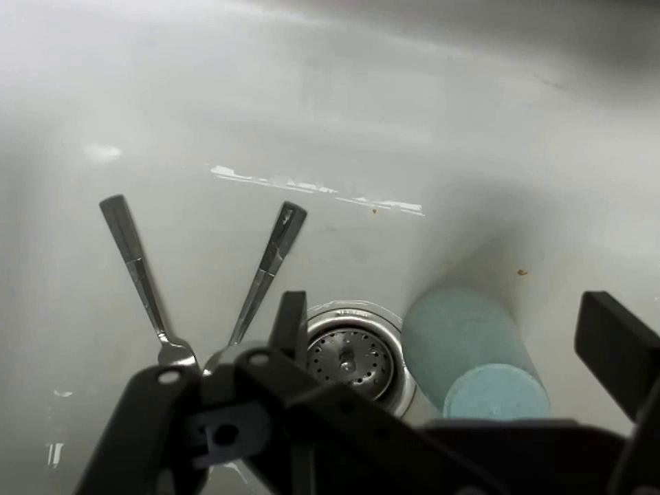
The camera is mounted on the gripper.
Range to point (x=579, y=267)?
Somewhere near 409 mm.
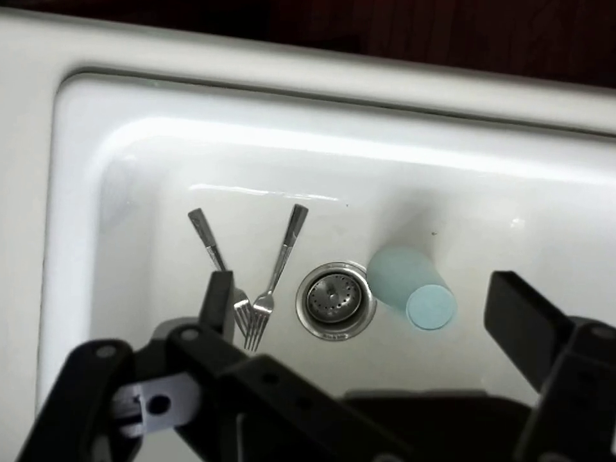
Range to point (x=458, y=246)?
Somewhere near 683 mm.
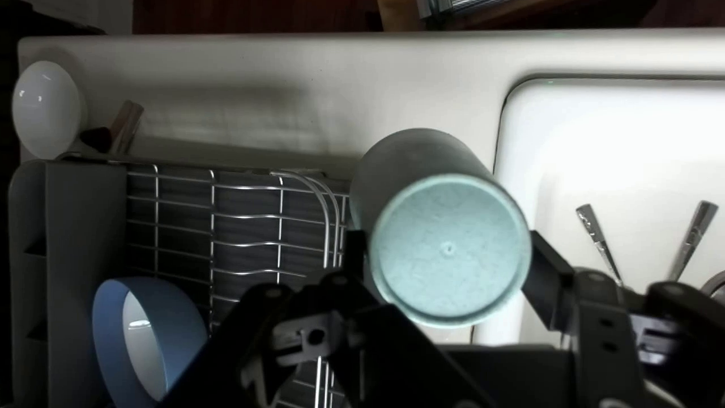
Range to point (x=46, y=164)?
Somewhere near 422 mm.
